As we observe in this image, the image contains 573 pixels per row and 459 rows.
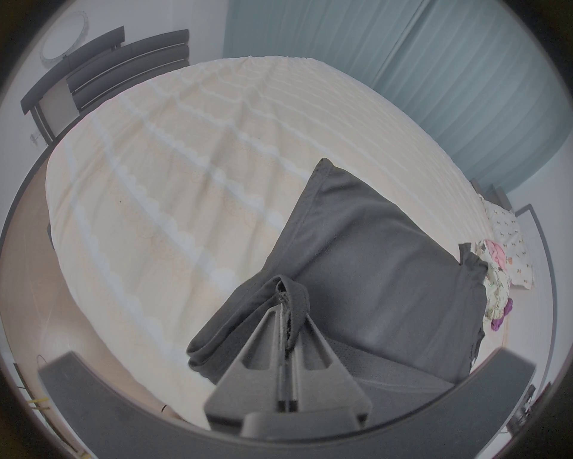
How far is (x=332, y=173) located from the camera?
7.72 inches

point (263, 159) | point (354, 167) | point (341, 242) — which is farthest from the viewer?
point (354, 167)

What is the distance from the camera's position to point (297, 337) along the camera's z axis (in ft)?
0.218

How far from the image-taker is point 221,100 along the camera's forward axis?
228 millimetres

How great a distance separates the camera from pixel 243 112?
22.3 centimetres

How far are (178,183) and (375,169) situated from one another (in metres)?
0.309

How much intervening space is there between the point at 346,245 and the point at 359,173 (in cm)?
14.0

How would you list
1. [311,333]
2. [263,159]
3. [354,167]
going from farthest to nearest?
[354,167]
[263,159]
[311,333]

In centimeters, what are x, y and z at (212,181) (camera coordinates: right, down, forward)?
(-8.0, -5.3, 15.8)

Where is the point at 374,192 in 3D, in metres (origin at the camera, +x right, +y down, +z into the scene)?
(0.131, -0.054, 0.207)

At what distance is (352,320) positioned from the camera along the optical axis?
0.131 m

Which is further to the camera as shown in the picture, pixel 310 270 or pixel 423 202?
pixel 423 202

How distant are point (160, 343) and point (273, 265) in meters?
0.122

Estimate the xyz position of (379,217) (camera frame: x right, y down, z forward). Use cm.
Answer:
(12.6, -1.5, 18.9)

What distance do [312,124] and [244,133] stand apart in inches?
5.45

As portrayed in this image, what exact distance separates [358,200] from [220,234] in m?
0.170

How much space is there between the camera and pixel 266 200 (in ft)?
0.548

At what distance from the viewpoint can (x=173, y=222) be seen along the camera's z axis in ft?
0.428

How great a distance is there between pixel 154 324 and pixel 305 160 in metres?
0.253

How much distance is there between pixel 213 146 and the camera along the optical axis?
0.579 feet

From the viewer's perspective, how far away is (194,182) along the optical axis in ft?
0.496

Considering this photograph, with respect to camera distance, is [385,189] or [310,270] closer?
[310,270]
